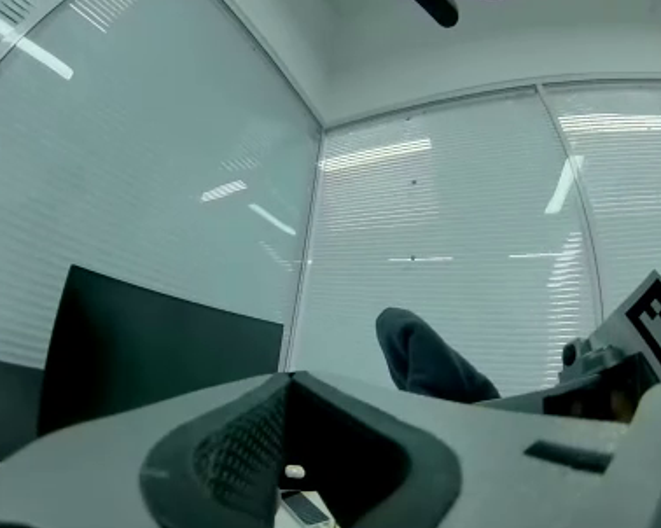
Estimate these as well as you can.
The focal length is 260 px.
Q: What's the camera depth reading for the point at (492, 368) in millimetres?
A: 851
Q: distance from camera to the point at (294, 299) in millimetres?
A: 1216
Q: What's nearer the camera in this picture, the point at (460, 119) or the point at (119, 35)?
A: point at (119, 35)
Q: From the camera's point of view, is the point at (303, 16) more than 3100 mm away?
A: no
Q: Tell me how far into the scene the point at (55, 126) sits, measured from the camera. Use millimetres.
A: 352
